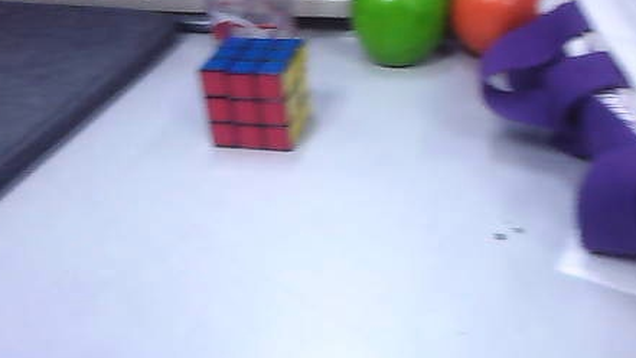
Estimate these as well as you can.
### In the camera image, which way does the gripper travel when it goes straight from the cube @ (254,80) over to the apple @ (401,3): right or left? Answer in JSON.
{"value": "right"}

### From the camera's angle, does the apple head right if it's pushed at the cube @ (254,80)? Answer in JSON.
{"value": "no"}

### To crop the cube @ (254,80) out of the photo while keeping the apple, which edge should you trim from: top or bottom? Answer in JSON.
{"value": "bottom"}

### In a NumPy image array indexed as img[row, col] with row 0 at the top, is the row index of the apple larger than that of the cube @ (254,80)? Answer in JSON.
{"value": "no"}

